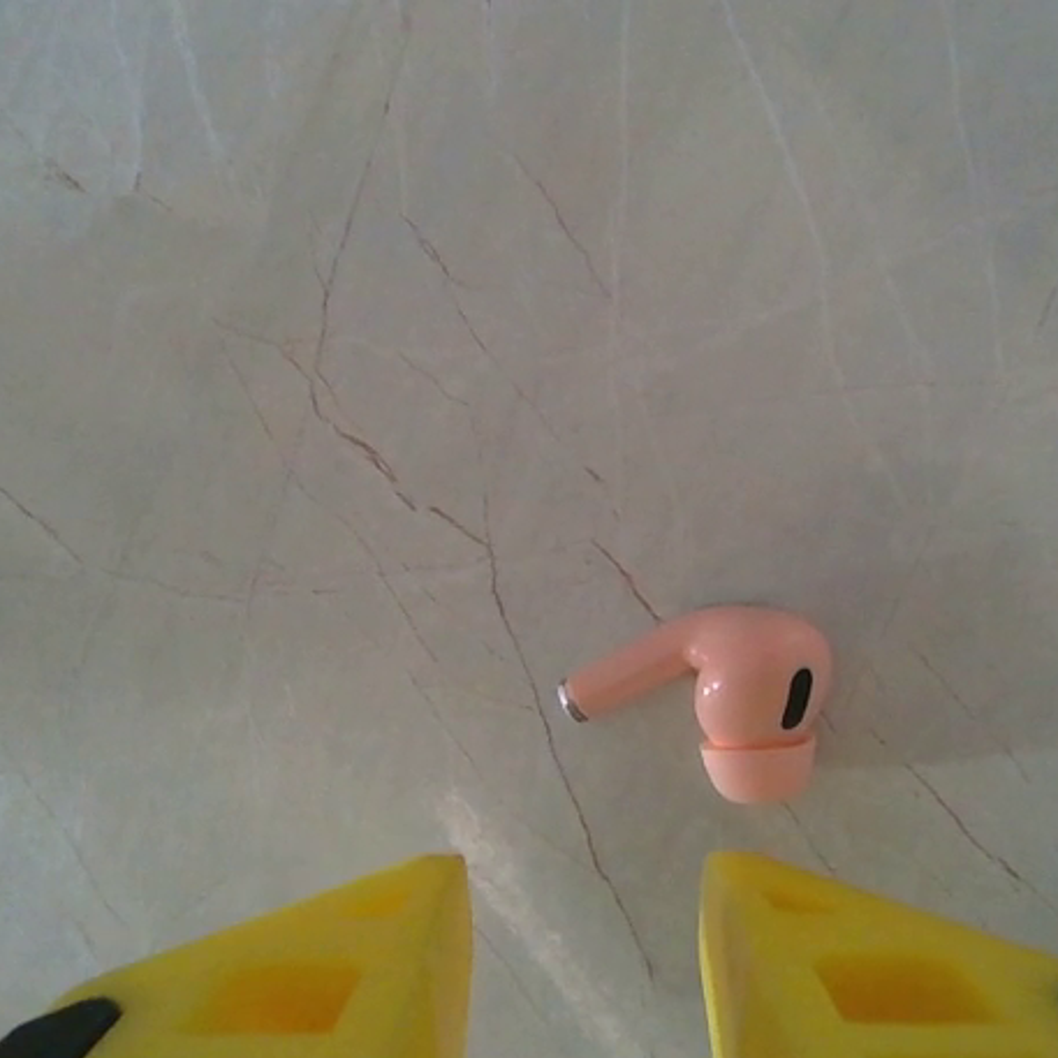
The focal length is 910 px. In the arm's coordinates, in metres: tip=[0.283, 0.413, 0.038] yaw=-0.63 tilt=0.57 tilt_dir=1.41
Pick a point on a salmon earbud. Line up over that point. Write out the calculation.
Salmon earbud: pixel (737, 693)
Going straight down, the gripper lands at: (634, 841)
Offset right in the image ≈ 0.015 m
Offset up in the image ≈ 0.021 m
Image right, in the arm's axes = (cos(yaw), sin(yaw)) = (cos(-0.63), sin(-0.63)) = (0.808, -0.589)
Image up, in the arm's axes = (-sin(yaw), cos(yaw)) = (0.589, 0.808)
Move = offset right × image right + offset up × image up = 0.015 × (0.808, -0.589) + 0.021 × (0.589, 0.808) = (0.024, 0.008) m
Goal = tip + move = (0.283, 0.413) + (0.024, 0.008) = (0.307, 0.421) m
Distance to move = √(0.024² + 0.008²) = 0.025 m
Lined up before the move (within 0.02 m)? 0.025 ≥ 0.02, so no
